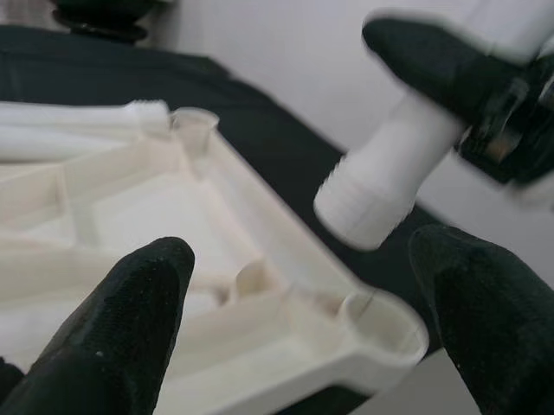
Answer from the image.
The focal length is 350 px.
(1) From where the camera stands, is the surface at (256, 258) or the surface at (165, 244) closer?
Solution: the surface at (165, 244)
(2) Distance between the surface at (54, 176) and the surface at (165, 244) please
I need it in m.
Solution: ~0.267m
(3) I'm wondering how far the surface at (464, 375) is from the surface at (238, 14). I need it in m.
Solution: ~0.914m
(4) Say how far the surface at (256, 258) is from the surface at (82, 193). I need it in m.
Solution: ~0.156m
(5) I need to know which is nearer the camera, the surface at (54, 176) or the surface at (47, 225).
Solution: the surface at (47, 225)
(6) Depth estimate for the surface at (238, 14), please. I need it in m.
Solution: ~0.833m
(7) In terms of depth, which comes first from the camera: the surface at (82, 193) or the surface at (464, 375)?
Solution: the surface at (464, 375)
